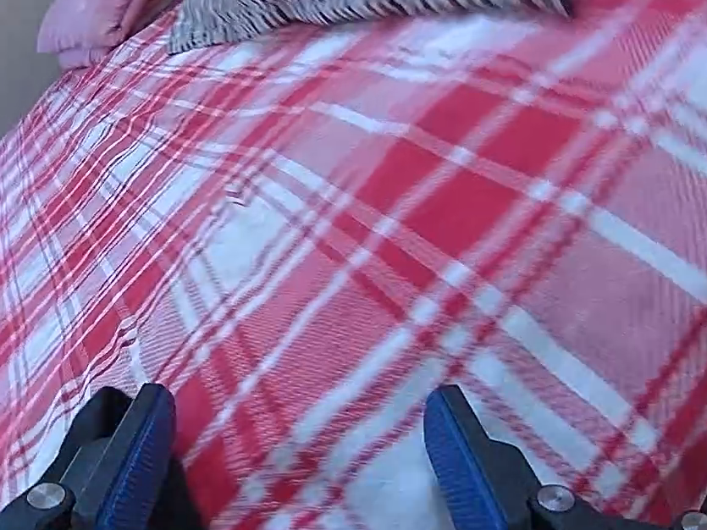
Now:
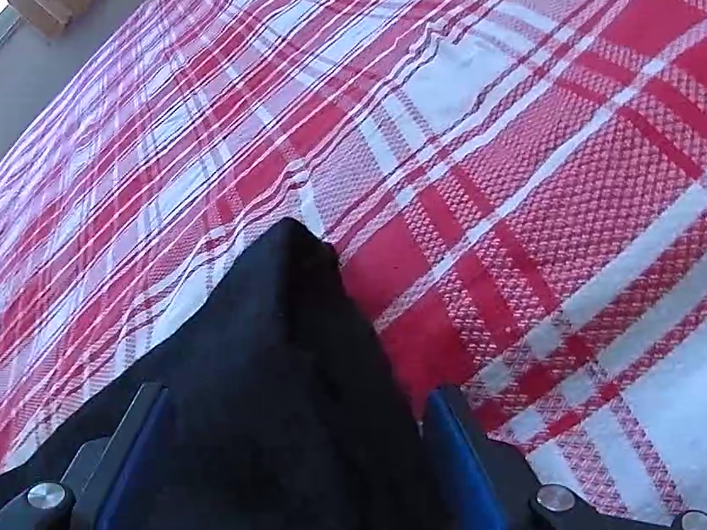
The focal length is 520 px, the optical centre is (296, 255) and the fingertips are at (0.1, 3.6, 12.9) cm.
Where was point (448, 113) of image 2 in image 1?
[236, 275]
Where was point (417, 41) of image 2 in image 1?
[218, 202]
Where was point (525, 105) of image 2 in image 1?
[291, 266]
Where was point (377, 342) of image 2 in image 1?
[184, 476]
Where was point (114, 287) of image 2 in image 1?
out of view
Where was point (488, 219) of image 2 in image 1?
[255, 373]
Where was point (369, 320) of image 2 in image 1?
[178, 458]
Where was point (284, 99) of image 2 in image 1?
[121, 252]
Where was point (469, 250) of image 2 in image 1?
[241, 400]
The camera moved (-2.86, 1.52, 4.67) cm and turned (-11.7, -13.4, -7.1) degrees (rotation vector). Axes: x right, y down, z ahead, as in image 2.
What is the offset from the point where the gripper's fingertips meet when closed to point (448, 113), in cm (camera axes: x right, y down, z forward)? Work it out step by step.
Same point in image 1: (236, 275)
Lens distortion: too large to triangulate
Estimated depth ≈ 18.9 cm
Right of the camera ≈ 5.9 cm
Down from the camera ≈ -5.5 cm
From the fingertips = (right, down, depth) - fingertips = (5.9, -5.5, 18.9) - (0.1, 3.6, 12.9) = (5.8, -9.1, 6.0) cm
Between the fingers? no
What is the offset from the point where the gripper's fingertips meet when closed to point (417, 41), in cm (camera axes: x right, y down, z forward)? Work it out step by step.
Same point in image 1: (218, 202)
Lens distortion: too large to triangulate
Estimated depth ≈ 24.6 cm
Right of the camera ≈ 6.2 cm
Down from the camera ≈ -11.0 cm
From the fingertips = (right, down, depth) - fingertips = (6.2, -11.0, 24.6) - (0.1, 3.6, 12.9) = (6.1, -14.6, 11.7) cm
Between the fingers? no
